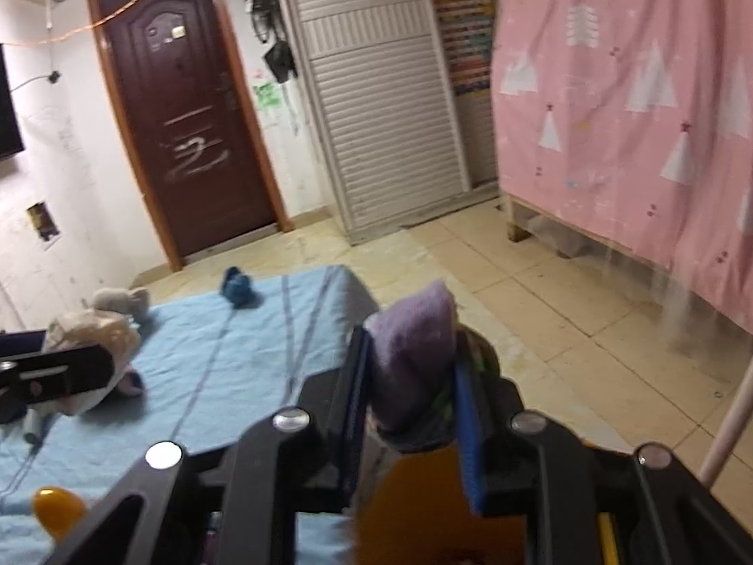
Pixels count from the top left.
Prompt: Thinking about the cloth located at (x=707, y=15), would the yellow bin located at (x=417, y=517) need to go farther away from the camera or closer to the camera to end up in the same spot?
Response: farther

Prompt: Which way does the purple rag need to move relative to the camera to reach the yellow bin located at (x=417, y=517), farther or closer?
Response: farther

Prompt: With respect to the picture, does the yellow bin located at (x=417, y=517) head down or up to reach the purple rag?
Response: up

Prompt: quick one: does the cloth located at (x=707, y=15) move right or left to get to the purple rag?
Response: left

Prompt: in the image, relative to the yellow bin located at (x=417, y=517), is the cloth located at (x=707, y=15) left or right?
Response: right

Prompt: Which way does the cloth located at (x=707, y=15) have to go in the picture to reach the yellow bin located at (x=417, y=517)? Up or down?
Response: down

